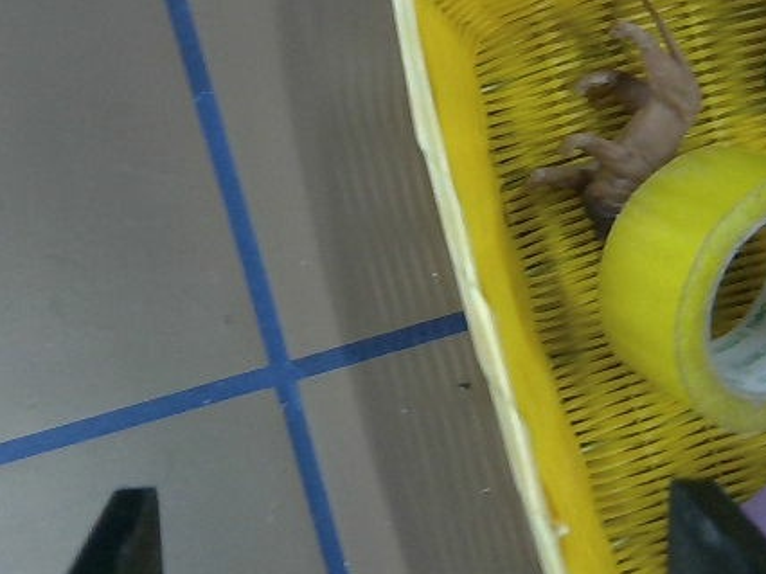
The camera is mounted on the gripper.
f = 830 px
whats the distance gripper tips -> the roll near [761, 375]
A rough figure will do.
The straight-line distance between the gripper tips and the roll is 25 centimeters.
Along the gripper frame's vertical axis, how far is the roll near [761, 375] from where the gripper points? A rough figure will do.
The up/down move of the end effector in its own frame that lines it up with the roll near [761, 375] is 3 centimeters down.
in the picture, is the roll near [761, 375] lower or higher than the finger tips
In the picture, the roll near [761, 375] appears higher than the finger tips.
